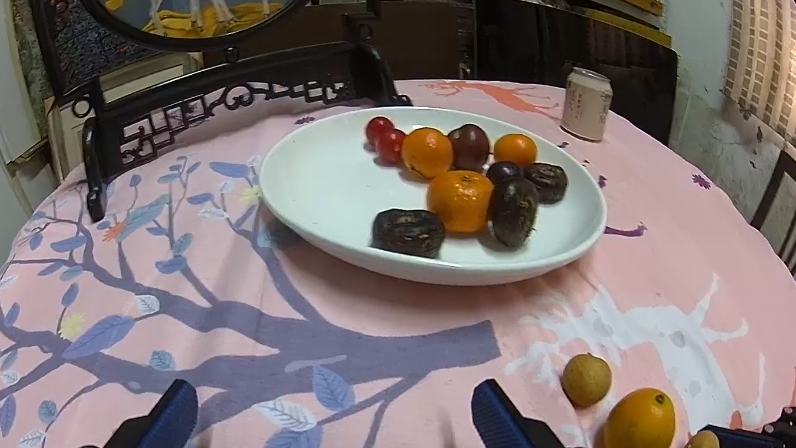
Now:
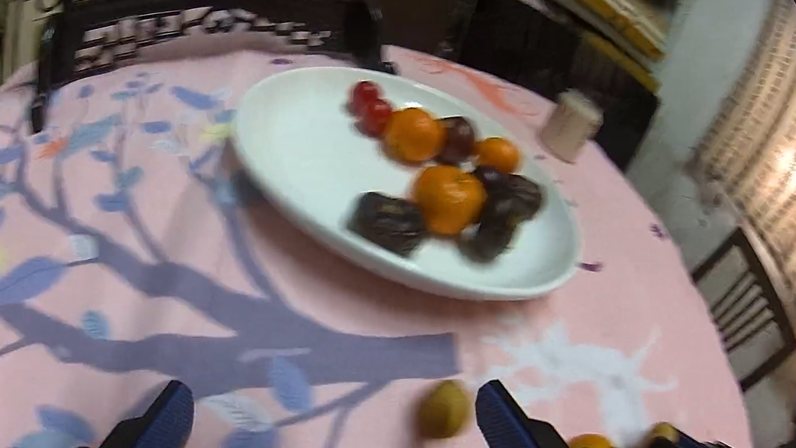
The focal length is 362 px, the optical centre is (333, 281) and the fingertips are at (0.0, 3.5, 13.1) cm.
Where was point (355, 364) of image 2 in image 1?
[392, 362]
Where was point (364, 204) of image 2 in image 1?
[380, 220]
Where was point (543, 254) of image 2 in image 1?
[567, 228]
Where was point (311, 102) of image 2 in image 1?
[331, 148]
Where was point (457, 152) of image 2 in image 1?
[471, 158]
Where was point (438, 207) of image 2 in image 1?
[452, 208]
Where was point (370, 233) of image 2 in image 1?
[390, 244]
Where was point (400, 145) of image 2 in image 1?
[415, 164]
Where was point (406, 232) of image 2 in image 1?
[420, 235]
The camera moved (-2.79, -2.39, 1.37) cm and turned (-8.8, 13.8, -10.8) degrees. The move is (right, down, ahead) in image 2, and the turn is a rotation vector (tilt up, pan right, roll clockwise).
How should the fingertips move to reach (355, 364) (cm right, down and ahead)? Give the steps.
Same point in image 1: (392, 362)
Lens distortion: small
Corrected for the turn = (392, 362) rotated by (8.8, -13.8, 10.8) degrees = (294, 306)
Disparity in x = 294 − 355 = -61 px
Pixels from centre = 294 − 333 = -39 px
Depth = (focal length × move right − pixels from centre × move ahead) ÷ disparity = (362 × (-2.79) − (-39) × 1.37) ÷ (-61) = (-1009.98 − (-53.43)) ÷ (-61) = -956.55 ÷ (-61) = 15.7 cm
Right of the camera = (x − centre x) × depth ÷ focal length = (355 − 333) × 15.7 ÷ 362 = 1.0 cm
Down from the camera = (y − centre y) × depth ÷ focal length = (364 − 281) × 15.7 ÷ 362 = 3.6 cm
From the fingertips = (right, down, depth) − fingertips = (1.0, 3.6, 15.7) − (0.0, 3.5, 13.1) = (1.0, 0.1, 2.6) cm
Between the fingers? no
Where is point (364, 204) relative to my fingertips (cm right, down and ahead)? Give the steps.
Same point in image 1: (380, 220)
Lens distortion: small
Corrected for the turn = (380, 220) rotated by (8.8, -13.8, 10.8) degrees = (309, 163)
Disparity in x = 309 − 364 = -55 px
Pixels from centre = 309 − 333 = -24 px
Depth = (focal length × move right − pixels from centre × move ahead) ÷ disparity = (362 × (-2.79) − (-24) × 1.37) ÷ (-55) = (-1009.98 − (-32.88)) ÷ (-55) = -977.1 ÷ (-55) = 17.8 cm
Right of the camera = (x − centre x) × depth ÷ focal length = (364 − 333) × 17.8 ÷ 362 = 1.5 cm
Down from the camera = (y − centre y) × depth ÷ focal length = (204 − 281) × 17.8 ÷ 362 = -3.8 cm
From the fingertips = (right, down, depth) − fingertips = (1.5, -3.8, 17.8) − (0.0, 3.5, 13.1) = (1.5, -7.3, 4.7) cm
Between the fingers? no
